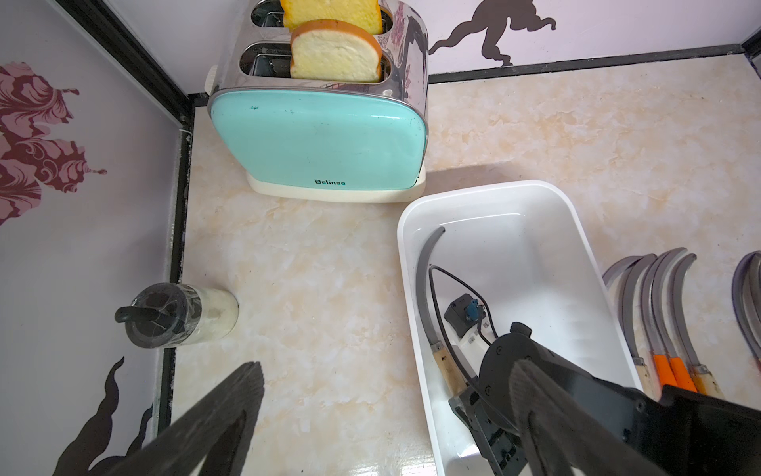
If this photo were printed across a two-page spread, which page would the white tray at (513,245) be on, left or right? right
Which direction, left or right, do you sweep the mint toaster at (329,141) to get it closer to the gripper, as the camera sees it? right
